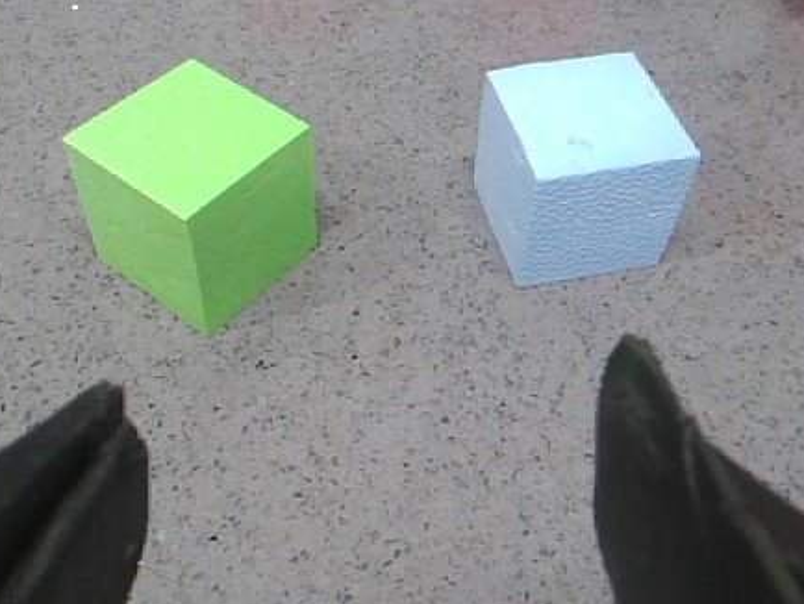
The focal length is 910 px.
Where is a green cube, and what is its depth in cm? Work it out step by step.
Position in the image: (193, 171)
Edges: (126, 100), (278, 277)
Apparent size = √((278 − 126)² + (277 − 100)²) = 233 px
Physical size ≈ 8.3 cm
Depth = focal length × physical size / apparent size = 910 × 8.3 / 233 = 32.4 cm
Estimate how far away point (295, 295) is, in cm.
34.3
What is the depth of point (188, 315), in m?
0.329
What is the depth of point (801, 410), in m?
0.315
